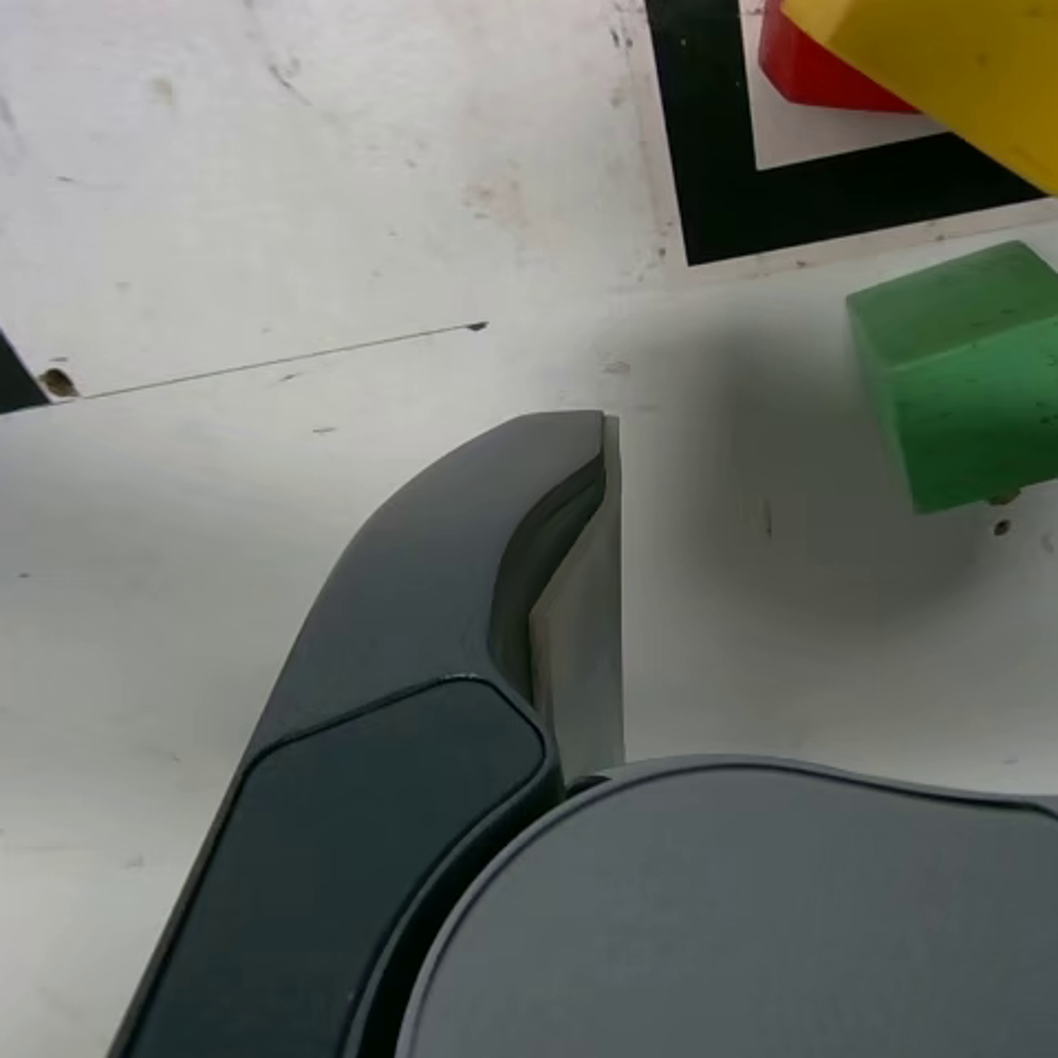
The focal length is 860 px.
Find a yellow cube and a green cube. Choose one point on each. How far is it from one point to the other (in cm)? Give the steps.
Yellow cube: pixel (1015, 67), depth: about 10.4 cm
Green cube: pixel (975, 375), depth: about 17.3 cm
Offset in the image plane: about 3.6 cm
Depth offset = 17.3 - 10.4 = 6.9 cm
Distance = sqrt(offset in the image plane^2 + depth offset^2) = sqrt(3.6^2 + 6.9^2) = 7.8 cm
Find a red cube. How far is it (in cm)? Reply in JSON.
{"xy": [816, 67], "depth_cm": 14.6}
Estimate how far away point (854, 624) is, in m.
0.267
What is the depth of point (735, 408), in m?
0.223
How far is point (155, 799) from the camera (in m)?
0.329
